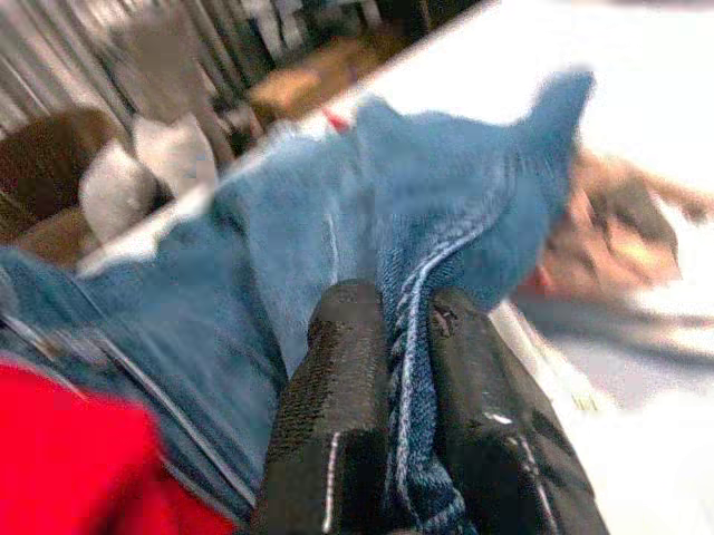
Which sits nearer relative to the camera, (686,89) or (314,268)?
(314,268)

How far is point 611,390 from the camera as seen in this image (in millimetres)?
207

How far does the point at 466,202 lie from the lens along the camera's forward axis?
12.3cm

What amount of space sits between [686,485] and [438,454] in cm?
16.4

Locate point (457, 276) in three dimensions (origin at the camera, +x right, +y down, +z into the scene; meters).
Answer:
(0.022, 0.002, 0.100)

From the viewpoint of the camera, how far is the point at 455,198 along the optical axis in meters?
0.126

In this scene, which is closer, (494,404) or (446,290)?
(494,404)

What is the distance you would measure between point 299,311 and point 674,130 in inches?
13.12

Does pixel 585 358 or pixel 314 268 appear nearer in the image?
pixel 314 268

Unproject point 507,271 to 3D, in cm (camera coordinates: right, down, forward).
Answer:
(3.8, 0.1, 11.7)

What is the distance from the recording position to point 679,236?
23.4cm

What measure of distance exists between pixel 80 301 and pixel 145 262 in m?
0.036

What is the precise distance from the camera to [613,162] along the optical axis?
24.9 centimetres

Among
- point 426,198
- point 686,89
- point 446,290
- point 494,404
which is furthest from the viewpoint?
point 686,89

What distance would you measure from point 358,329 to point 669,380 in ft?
0.645

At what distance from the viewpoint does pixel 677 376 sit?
20.2 centimetres

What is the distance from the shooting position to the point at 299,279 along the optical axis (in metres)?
0.131

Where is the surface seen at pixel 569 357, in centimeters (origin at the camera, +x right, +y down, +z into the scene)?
(10.6, 4.6, 22.6)

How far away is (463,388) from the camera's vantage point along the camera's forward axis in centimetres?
6.4

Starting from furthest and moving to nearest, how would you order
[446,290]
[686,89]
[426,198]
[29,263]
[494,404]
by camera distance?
[686,89], [29,263], [426,198], [446,290], [494,404]

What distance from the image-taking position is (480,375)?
0.065 meters

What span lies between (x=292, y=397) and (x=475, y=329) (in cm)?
3.1
